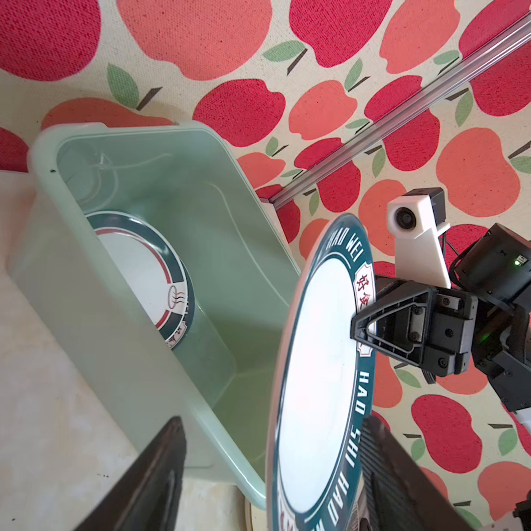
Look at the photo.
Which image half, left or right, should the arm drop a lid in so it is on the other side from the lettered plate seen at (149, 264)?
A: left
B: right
B

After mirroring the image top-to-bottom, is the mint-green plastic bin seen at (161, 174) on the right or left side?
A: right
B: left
B

